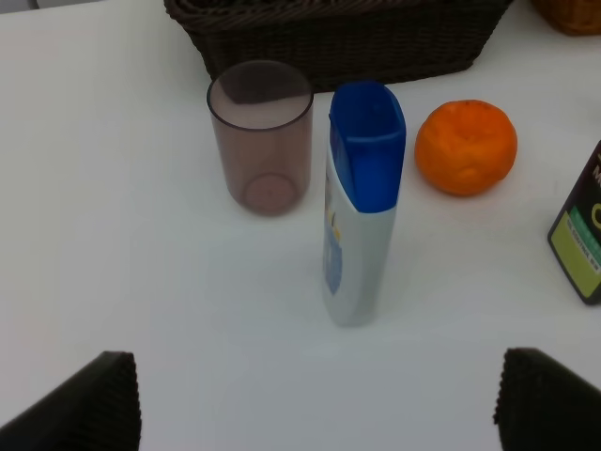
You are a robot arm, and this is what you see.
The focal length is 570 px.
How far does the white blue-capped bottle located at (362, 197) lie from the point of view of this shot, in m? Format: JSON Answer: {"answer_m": 0.270}
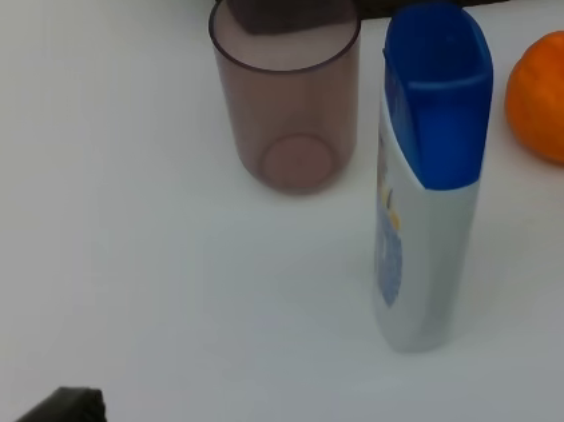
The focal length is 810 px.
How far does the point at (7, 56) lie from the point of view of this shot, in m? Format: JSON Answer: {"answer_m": 0.511}
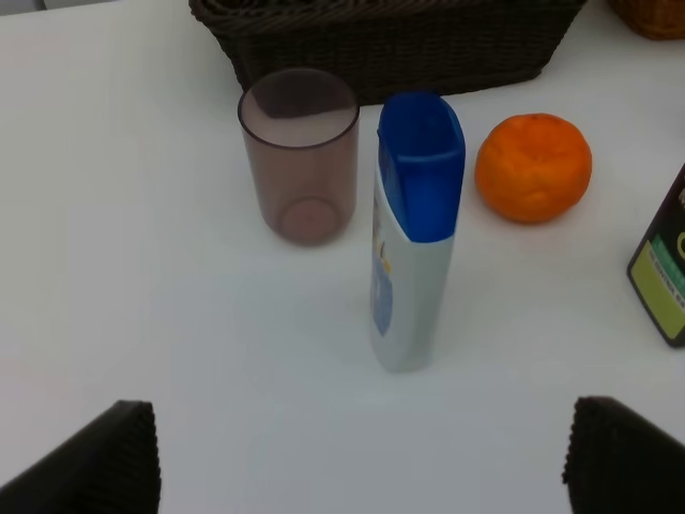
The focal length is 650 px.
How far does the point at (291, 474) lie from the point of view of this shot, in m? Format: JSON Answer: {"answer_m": 0.350}
